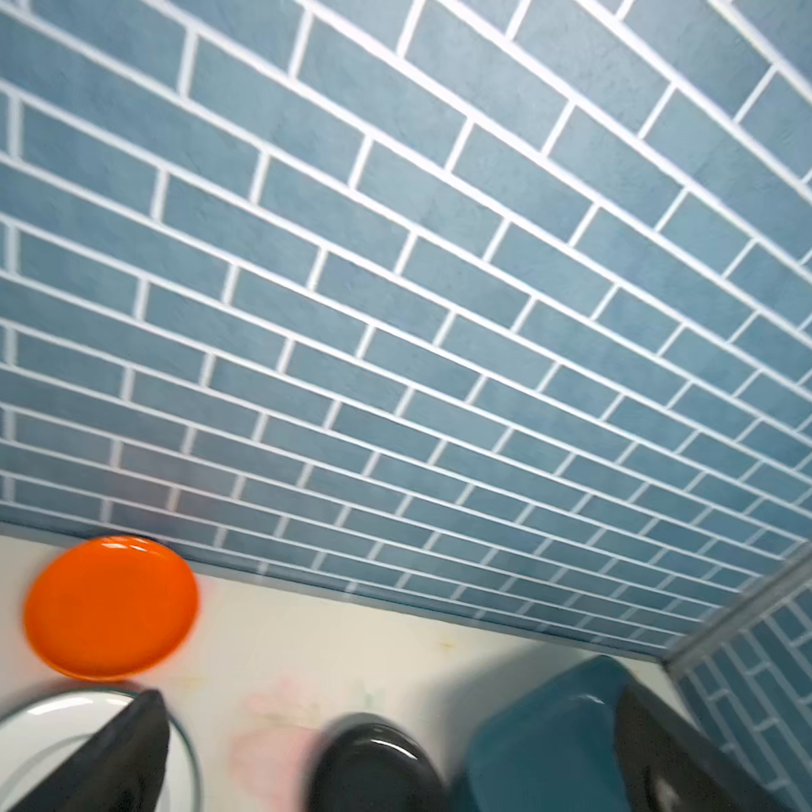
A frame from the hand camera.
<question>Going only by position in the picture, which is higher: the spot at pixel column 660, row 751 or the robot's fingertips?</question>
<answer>the robot's fingertips</answer>
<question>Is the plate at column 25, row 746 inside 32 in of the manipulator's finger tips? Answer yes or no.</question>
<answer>yes</answer>
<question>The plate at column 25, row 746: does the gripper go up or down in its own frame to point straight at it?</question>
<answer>down</answer>
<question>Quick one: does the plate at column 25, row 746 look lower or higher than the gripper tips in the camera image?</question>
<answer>lower</answer>
